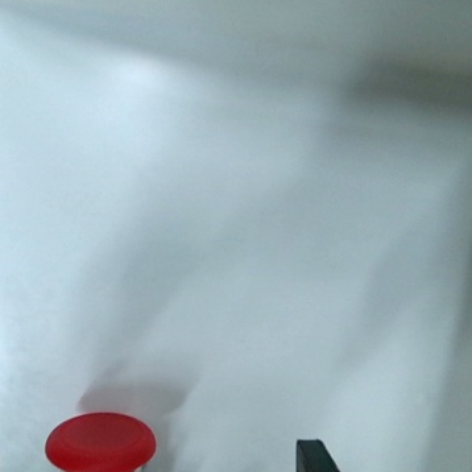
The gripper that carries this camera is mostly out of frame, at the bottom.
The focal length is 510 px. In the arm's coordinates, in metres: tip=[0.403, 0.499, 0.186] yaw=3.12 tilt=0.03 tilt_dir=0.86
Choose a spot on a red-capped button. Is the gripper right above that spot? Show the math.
Red-capped button: pixel (96, 447)
Spot straight below the gripper: (155, 394)
Offset right in the image: about -0.021 m
Offset up in the image: about -0.010 m
Image right, in the arm's axes = (cos(yaw), sin(yaw)) = (cos(3.12), sin(3.12)) = (-1.000, 0.022)
Image up, in the arm's axes = (-sin(yaw), cos(yaw)) = (-0.022, -1.000)
Move = offset right * image right + offset up * image up = -0.021 * (-1.000, 0.022) + (-0.010) * (-0.022, -1.000) = (0.021, 0.010) m
Target = tip + move = (0.403, 0.499) + (0.021, 0.010) = (0.424, 0.509) m
Distance to move = sqrt(0.021^2 + 0.010^2) = 0.023 m
Lined up (within 0.02 m)? 0.023 >= 0.02, so no
